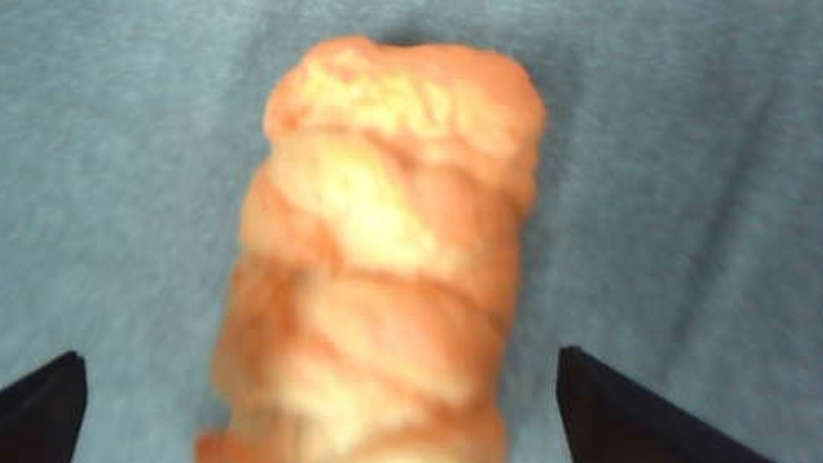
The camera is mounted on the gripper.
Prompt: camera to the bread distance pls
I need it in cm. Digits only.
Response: 13.4

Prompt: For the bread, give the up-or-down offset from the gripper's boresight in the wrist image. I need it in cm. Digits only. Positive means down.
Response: -0.4

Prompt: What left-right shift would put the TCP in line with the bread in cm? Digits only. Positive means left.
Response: -0.8

